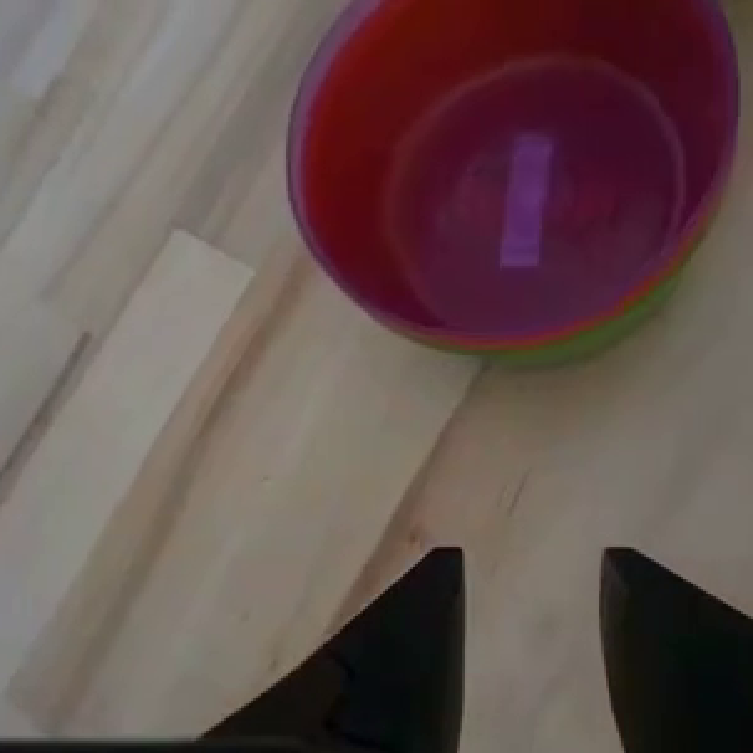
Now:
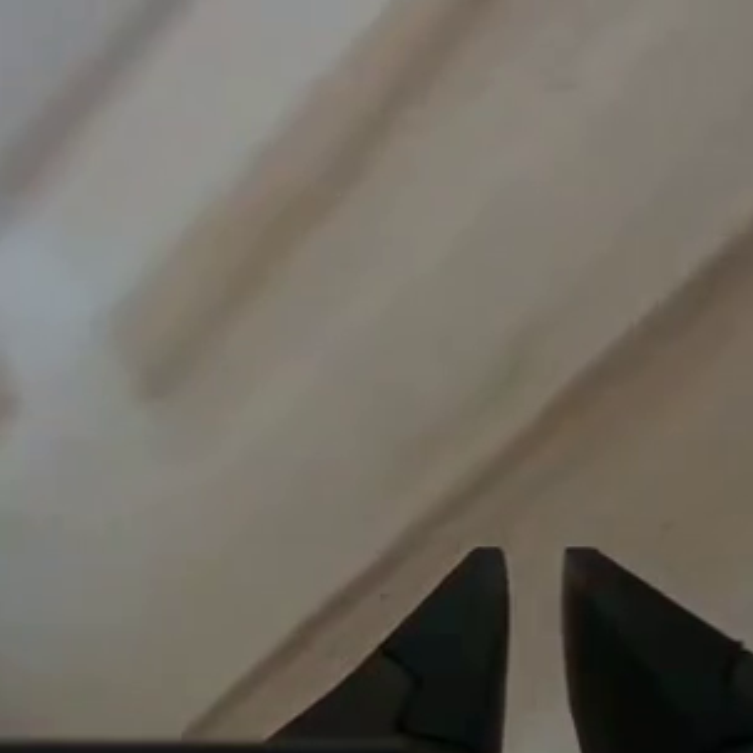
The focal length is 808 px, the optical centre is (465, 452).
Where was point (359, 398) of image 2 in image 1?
[189, 698]
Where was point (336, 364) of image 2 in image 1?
[170, 679]
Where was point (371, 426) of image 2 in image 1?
[200, 713]
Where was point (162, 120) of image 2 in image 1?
[22, 547]
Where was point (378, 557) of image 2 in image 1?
out of view
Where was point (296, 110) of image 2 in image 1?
[109, 524]
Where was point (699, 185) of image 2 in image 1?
[349, 520]
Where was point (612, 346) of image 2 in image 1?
[327, 626]
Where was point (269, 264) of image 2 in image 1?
[113, 626]
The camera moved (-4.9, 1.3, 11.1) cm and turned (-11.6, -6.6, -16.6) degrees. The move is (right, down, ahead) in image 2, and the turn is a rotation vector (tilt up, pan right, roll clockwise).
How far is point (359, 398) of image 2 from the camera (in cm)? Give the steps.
Match in image 1: (189, 698)
Lens distortion: small
With the camera's turn undone = (189, 698) rotated by (11.6, 6.6, 16.6) degrees = (263, 455)
Disparity in x = 263 - 359 = -96 px
Pixels from centre = 263 - 465 = -202 px
Depth = (focal length × move right - pixels from centre × move ahead) / disparity = (808 × (-4.9) - (-202) × 11.1) / (-96) = (-3959.2 - (-2242.2)) / (-96) = -1717 / (-96) = 17.9 cm
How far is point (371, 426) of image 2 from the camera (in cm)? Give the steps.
Match in image 1: (200, 713)
Lens distortion: small
With the camera's turn undone = (200, 713) rotated by (11.6, 6.6, 16.6) degrees = (270, 471)
Disparity in x = 270 - 371 = -101 px
Pixels from centre = 270 - 465 = -195 px
Depth = (focal length × move right - pixels from centre × move ahead) / disparity = (808 × (-4.9) - (-195) × 11.1) / (-101) = (-3959.2 - (-2164.5)) / (-101) = -1794.7 / (-101) = 17.8 cm
